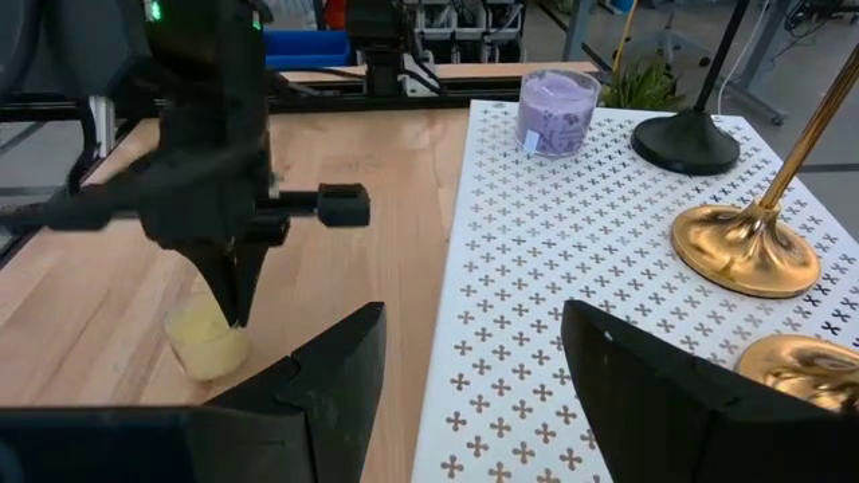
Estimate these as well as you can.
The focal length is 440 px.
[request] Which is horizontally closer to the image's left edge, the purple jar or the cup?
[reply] The cup.
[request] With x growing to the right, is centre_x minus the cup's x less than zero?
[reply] No.
